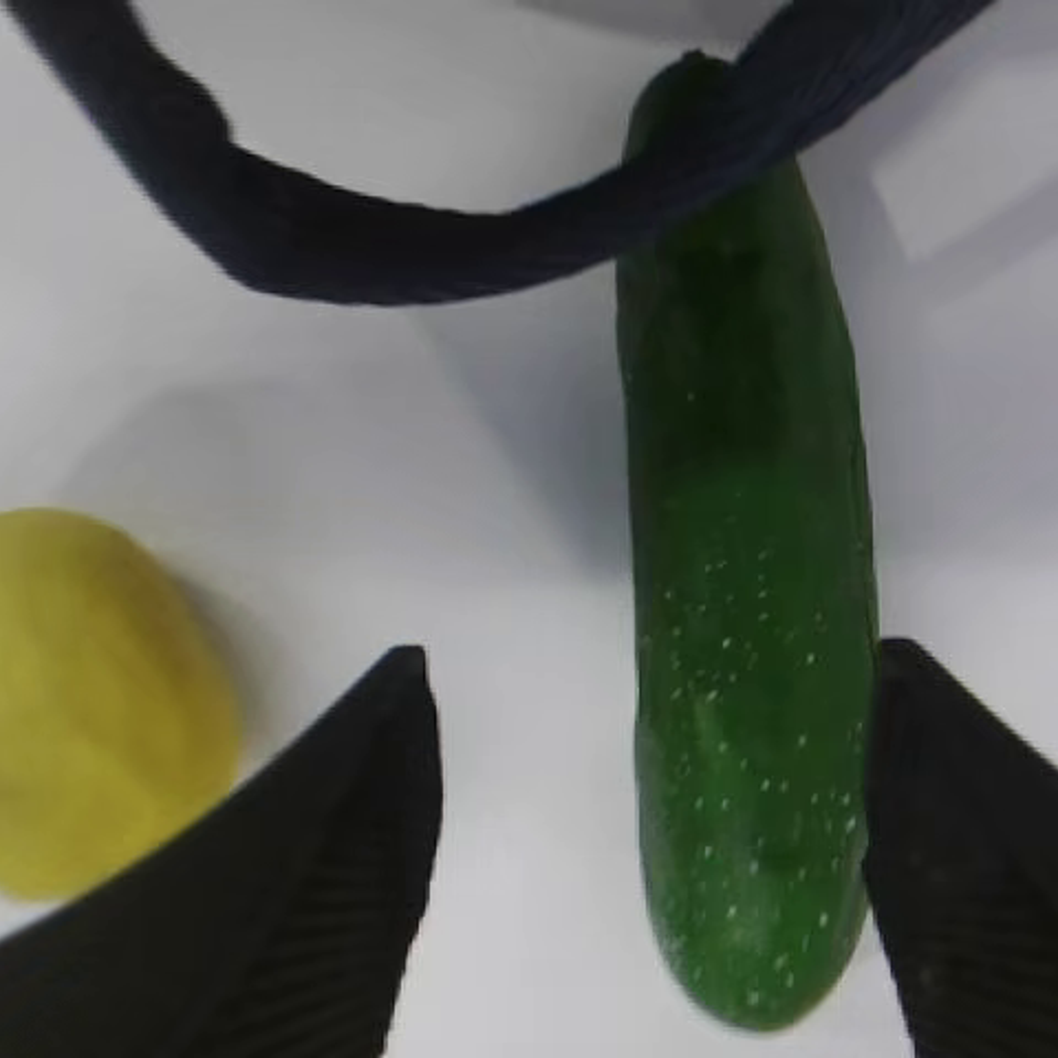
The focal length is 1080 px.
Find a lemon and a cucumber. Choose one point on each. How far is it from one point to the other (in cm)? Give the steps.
Lemon: pixel (62, 739), depth ≈ 18.8 cm
Cucumber: pixel (748, 474), depth ≈ 19.8 cm
Gap across the image ≈ 12.8 cm
Depth gap = 19.8 − 18.8 = 1.0 cm
Distance = √(gap across the image² + depth gap²) = √(12.8² + 1.0²) = 12.8 cm
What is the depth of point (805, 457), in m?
0.200
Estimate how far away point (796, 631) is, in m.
0.196
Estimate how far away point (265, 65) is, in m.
0.235
